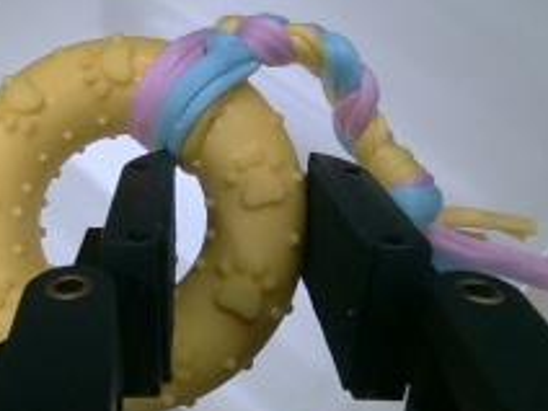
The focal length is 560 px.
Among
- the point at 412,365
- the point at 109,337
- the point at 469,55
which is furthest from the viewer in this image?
the point at 469,55

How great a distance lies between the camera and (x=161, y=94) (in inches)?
3.80

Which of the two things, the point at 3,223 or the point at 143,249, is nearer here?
the point at 143,249

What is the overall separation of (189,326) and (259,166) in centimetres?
3.0

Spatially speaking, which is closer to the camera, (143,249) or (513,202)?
(143,249)

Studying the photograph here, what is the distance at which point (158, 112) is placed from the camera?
0.097m

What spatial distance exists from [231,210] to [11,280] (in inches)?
1.57

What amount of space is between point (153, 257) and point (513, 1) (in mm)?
189

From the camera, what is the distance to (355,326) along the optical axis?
0.080 m

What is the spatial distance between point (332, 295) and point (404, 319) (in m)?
0.013

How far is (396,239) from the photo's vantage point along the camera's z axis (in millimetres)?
78

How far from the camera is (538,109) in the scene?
0.234 m

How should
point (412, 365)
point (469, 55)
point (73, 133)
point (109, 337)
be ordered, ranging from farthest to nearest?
1. point (469, 55)
2. point (73, 133)
3. point (412, 365)
4. point (109, 337)

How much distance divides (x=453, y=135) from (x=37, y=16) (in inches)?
8.45

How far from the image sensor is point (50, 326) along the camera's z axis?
0.200 ft

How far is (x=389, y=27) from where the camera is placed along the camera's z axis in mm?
256

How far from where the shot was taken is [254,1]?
0.297 meters

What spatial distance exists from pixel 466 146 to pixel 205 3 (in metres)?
0.162

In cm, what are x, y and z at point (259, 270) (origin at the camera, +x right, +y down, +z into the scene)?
(-0.3, 1.1, 9.5)

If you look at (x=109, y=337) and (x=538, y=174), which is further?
(x=538, y=174)

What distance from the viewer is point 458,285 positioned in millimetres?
76

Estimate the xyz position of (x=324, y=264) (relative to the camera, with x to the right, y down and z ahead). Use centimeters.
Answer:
(0.8, 0.9, 9.2)

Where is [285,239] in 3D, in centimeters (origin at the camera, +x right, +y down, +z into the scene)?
(0.2, 0.6, 9.7)
